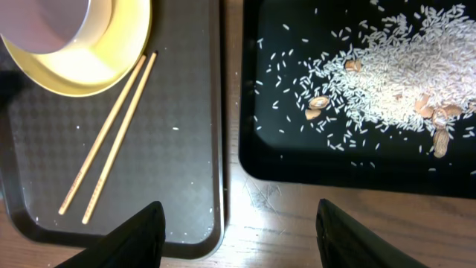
Lateral offset, tool tip to the yellow plate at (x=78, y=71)? I need it in centimeters. Format: JSON Positive means right. -> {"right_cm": -18.6}
How far ahead of your fingertips is the black tray at (x=288, y=156), counting only the way the gripper faces? I need it in centimeters. Format: JSON -> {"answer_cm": 15.5}
Is the wooden chopstick at (x=108, y=123) positioned to the left or right of the gripper in this frame? Format: JSON -> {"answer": "left"}
Is my end effector aligned on the black tray at (x=288, y=156) inside 4 cm? Format: JSON -> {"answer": false}
find the forward offset of the yellow plate from the fingertips along the gripper's pointing direction
I need it in centimeters. Format: JSON -> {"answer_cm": 21.1}
The wooden chopstick at (x=108, y=123) is how far from the camera? I need it in centimeters. Format: JSON -> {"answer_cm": 28.8}
